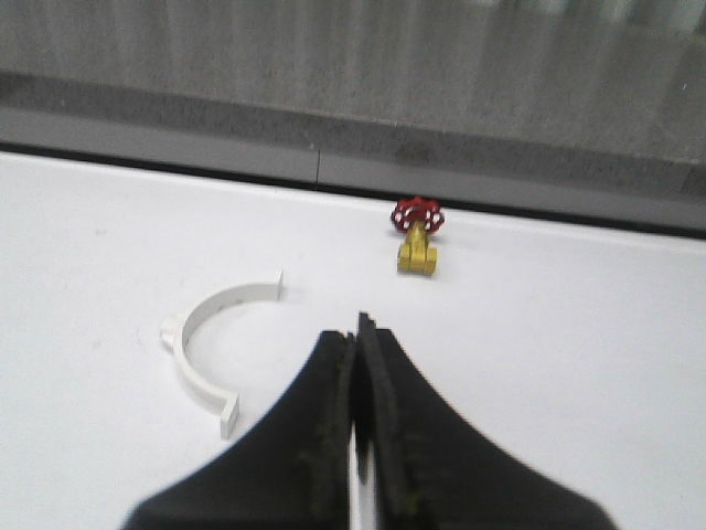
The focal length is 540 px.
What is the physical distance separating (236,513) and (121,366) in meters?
0.367

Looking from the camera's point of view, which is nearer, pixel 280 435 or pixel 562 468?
pixel 280 435

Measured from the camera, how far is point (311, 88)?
1.788 ft

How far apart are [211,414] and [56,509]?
98 mm

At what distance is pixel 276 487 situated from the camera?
0.208ft

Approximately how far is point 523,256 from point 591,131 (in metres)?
0.145

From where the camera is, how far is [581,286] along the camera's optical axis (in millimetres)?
512

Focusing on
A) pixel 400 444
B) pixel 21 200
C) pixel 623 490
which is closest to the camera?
pixel 400 444

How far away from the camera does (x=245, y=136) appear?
22.33 inches

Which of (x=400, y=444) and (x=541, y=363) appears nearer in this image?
(x=400, y=444)

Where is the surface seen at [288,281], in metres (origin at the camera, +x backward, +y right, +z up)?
(-0.476, -0.058, -0.036)

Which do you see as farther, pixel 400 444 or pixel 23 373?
pixel 23 373

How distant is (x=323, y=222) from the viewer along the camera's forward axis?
55.4 centimetres

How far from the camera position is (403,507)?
64mm

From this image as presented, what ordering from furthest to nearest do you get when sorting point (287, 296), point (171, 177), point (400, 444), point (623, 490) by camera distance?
point (171, 177), point (287, 296), point (623, 490), point (400, 444)

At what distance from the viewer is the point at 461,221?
58.4 centimetres

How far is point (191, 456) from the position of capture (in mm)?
337

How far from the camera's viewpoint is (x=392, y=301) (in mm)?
468

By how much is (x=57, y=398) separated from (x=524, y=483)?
0.371 m

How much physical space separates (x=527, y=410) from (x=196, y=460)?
9.00 inches

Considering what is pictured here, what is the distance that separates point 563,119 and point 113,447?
0.484 metres

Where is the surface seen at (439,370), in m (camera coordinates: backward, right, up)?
(-0.412, 0.065, -0.099)

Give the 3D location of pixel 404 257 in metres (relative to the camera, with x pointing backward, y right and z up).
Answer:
(-0.491, 0.046, -0.016)
